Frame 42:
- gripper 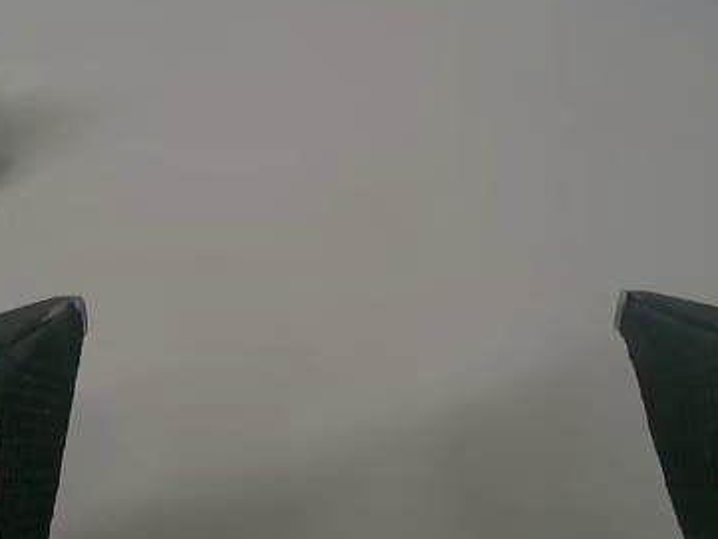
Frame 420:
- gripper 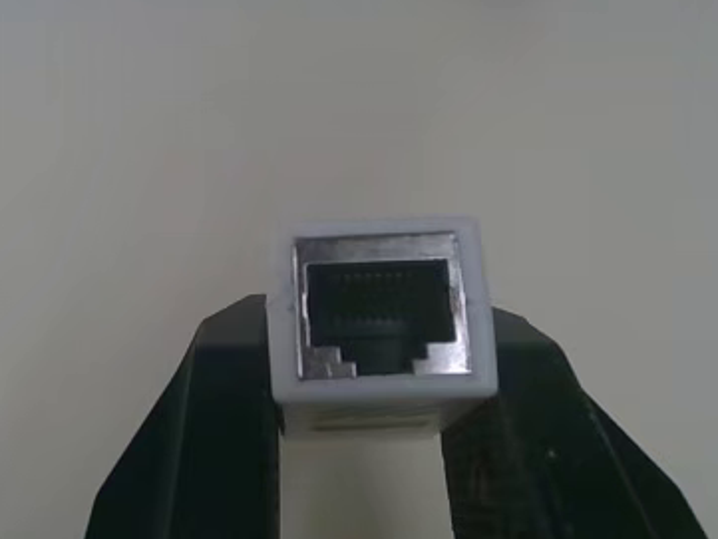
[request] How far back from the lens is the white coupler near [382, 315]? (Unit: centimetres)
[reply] 7.5 cm
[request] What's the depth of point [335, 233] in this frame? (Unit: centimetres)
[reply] 7.5 cm
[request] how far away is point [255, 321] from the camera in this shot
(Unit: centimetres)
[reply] 8.6 cm
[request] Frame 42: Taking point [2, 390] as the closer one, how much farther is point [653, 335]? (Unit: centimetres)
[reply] 2.5 cm
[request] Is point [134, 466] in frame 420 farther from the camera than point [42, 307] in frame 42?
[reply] nope
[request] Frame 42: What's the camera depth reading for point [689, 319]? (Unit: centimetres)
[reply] 9.0 cm
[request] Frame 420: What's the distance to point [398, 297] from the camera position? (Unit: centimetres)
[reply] 7.5 cm
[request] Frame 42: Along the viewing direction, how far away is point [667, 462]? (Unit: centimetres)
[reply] 9.3 cm
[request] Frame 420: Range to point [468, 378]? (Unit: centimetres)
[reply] 7.4 cm
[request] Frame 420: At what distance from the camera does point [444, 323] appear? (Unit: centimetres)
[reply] 7.5 cm
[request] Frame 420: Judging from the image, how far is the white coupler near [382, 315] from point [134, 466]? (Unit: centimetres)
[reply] 2.6 cm
